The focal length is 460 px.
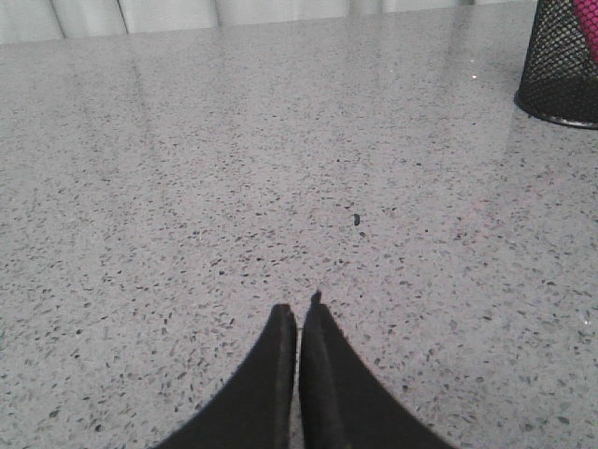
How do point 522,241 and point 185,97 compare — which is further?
point 185,97

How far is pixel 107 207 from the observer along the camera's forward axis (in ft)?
0.807

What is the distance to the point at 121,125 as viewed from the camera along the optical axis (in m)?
0.333

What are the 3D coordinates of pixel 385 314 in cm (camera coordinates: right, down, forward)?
(3.2, 4.1, 17.4)

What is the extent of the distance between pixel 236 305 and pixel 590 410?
0.401 ft

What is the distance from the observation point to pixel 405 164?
264mm

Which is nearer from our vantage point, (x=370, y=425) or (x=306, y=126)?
(x=370, y=425)

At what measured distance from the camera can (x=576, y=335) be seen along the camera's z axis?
16.1cm

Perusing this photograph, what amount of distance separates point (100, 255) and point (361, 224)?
0.122m

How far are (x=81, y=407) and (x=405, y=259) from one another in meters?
0.132

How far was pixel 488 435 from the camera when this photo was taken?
135 millimetres

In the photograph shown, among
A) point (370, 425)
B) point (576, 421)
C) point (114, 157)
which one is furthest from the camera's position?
point (114, 157)

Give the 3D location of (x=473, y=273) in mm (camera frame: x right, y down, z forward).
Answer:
(71, 28, 189)

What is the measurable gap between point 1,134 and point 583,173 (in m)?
0.374

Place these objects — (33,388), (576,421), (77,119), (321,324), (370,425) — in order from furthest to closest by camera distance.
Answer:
(77,119)
(33,388)
(576,421)
(321,324)
(370,425)

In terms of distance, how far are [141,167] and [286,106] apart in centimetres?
12.0

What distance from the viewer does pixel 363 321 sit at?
17.2cm

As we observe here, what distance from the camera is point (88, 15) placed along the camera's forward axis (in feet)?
1.762

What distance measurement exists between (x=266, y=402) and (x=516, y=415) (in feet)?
0.338

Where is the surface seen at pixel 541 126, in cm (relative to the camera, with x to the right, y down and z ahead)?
(15.2, -5.0, 29.2)

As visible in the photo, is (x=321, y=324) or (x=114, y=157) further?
(x=114, y=157)

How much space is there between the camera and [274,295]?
186mm

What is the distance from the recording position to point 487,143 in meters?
0.278
